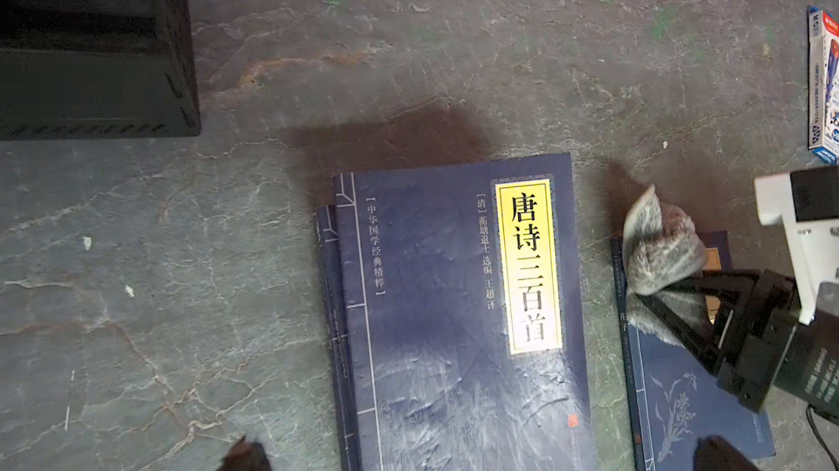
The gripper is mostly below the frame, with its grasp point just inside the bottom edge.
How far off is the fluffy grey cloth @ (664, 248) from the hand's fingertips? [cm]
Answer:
Roughly 26.1 cm.
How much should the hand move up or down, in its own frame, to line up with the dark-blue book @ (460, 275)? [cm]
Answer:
Down by 4.6 cm.
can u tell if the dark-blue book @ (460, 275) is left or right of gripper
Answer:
Left.
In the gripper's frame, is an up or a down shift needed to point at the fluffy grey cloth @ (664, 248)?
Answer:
Down.
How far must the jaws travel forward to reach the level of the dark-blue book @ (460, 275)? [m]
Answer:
Roughly 0.136 m.
